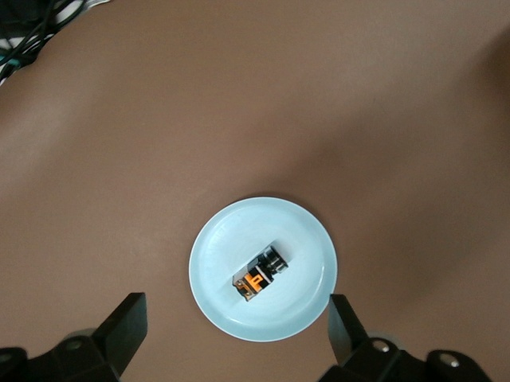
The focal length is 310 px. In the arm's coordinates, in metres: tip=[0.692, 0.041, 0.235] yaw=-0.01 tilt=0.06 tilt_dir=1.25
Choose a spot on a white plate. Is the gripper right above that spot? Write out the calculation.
White plate: at (247, 226)
Where the gripper would land: (246, 237)
Offset right in the image: about 0.001 m
Offset up in the image: about 0.014 m
Image right, in the arm's axes = (cos(yaw), sin(yaw)) = (cos(-0.01), sin(-0.01)) = (1.000, -0.010)
Image up, in the arm's axes = (-sin(yaw), cos(yaw)) = (0.010, 1.000)
Move = offset right * image right + offset up * image up = 0.001 * (1.000, -0.010) + 0.014 * (0.010, 1.000) = (0.001, 0.014) m
Target = tip + move = (0.692, 0.041) + (0.001, 0.014) = (0.693, 0.055) m
Distance to move = sqrt(0.001^2 + 0.014^2) = 0.014 m
Lined up (within 0.02 m)? 0.014 < 0.02, so yes
